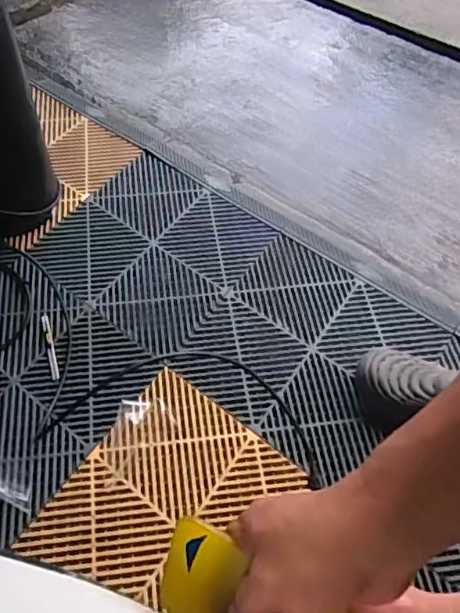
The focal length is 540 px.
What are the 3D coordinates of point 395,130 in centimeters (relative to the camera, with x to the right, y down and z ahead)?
(43.6, -46.9, 142.3)

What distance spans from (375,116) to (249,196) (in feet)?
1.643

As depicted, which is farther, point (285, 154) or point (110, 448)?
point (285, 154)

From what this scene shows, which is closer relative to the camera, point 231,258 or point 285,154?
point 231,258

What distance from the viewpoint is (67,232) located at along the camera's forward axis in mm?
1124

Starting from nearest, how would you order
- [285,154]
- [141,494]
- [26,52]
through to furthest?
[141,494]
[285,154]
[26,52]

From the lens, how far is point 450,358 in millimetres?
1051

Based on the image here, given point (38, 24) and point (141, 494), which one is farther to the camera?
point (38, 24)

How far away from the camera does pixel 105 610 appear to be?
260mm

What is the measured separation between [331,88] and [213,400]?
0.998 metres

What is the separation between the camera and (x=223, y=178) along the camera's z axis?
1239 mm

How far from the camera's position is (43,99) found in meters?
1.304

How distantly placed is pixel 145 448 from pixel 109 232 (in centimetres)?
46.1

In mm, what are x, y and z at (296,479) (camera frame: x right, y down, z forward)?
(105, 275, 932)

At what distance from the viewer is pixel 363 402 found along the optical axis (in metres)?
1.003

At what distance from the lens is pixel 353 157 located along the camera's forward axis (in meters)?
1.349

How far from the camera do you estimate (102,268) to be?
109.4 cm

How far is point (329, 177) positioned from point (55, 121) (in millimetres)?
694

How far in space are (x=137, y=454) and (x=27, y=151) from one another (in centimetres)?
57.9

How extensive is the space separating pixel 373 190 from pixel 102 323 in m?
0.717

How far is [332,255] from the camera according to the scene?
45.33 inches

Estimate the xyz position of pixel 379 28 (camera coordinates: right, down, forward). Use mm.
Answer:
(486, -903, 1698)

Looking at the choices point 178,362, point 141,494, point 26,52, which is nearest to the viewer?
point 141,494
